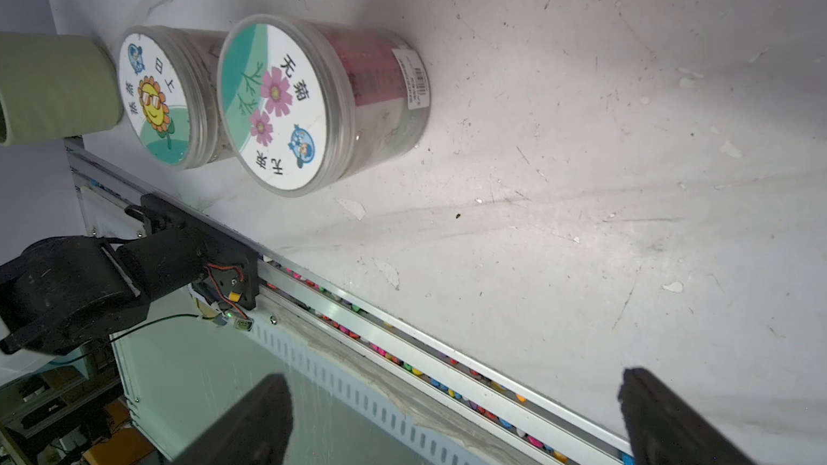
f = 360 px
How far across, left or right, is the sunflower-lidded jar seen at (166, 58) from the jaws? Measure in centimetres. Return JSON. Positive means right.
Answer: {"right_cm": -16.6}
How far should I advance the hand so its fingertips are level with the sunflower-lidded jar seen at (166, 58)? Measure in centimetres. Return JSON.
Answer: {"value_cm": 15.2}
